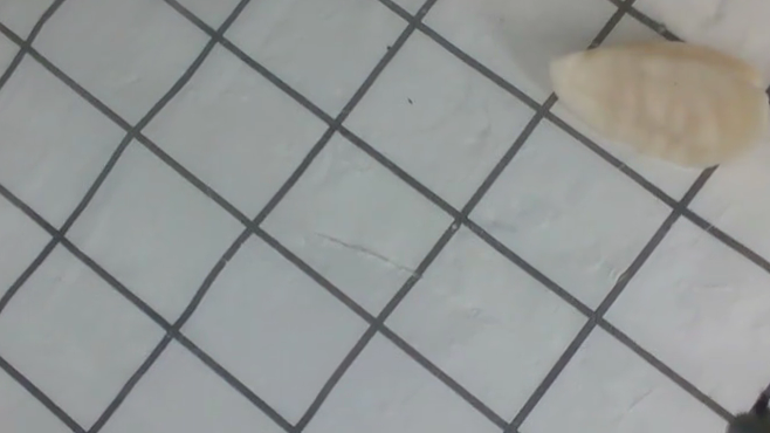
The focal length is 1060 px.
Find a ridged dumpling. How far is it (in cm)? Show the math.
Pixel: (659, 101)
Opposite edges: (552, 82), (766, 118)
Apparent size = √((766 − 552)² + (118 − 82)²) = 217 px
True size ≈ 5.9 cm
Distance = focal length × true size / apparent size = 1060 × 5.9 / 217 = 28.8 cm
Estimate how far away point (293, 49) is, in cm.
33.2
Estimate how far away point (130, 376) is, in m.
0.32
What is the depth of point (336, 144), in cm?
32.3
